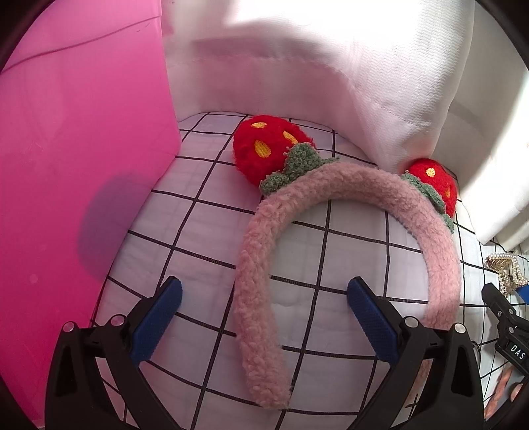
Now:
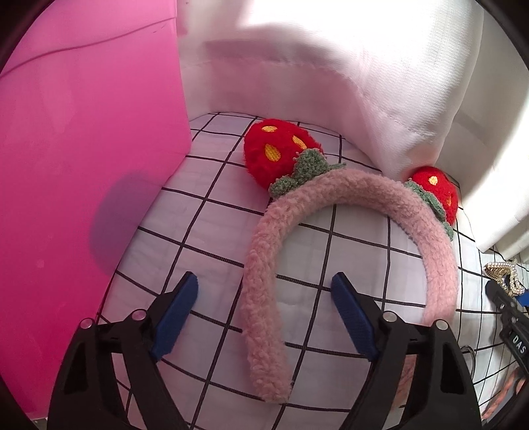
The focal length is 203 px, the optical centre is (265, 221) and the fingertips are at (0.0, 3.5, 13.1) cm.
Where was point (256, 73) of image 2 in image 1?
[245, 69]
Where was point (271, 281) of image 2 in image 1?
[264, 282]
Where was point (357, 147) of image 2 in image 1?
[351, 141]
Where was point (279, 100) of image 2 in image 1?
[270, 97]
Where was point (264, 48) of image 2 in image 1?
[253, 44]
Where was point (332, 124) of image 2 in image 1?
[324, 119]
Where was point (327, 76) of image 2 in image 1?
[318, 70]
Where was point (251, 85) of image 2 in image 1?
[241, 82]
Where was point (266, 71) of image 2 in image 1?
[257, 67]
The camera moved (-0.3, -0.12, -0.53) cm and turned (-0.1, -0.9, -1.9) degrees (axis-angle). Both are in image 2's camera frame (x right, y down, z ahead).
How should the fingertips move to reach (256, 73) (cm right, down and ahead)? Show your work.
Same point in image 1: (245, 69)
Lens distortion: too large to triangulate
Depth ≈ 16.3 cm
Right of the camera ≈ -0.9 cm
Down from the camera ≈ -14.7 cm
From the fingertips = (right, down, depth) - fingertips = (-0.9, -14.7, 16.3) - (0.0, 3.5, 13.1) = (-0.9, -18.2, 3.2) cm
Between the fingers? no
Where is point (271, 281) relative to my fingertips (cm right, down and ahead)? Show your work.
Same point in image 1: (264, 282)
Lens distortion: small
Corrected for the turn = (264, 282) rotated by (0.1, 0.9, 1.9) degrees = (265, 282)
Parallax in x = 265 - 271 = -6 px, too small to triangulate
Depth ≈ 10.1 cm
Right of the camera = (x - centre x) * depth / focal length = (271 - 265) * 10.1 / 203 = 0.3 cm
Down from the camera = (y - centre y) * depth / focal length = (281 - 221) * 10.1 / 203 = 3.0 cm
From the fingertips = (right, down, depth) - fingertips = (0.3, 3.0, 10.1) - (0.0, 3.5, 13.1) = (0.3, -0.5, -3.0) cm
Between the fingers? maybe
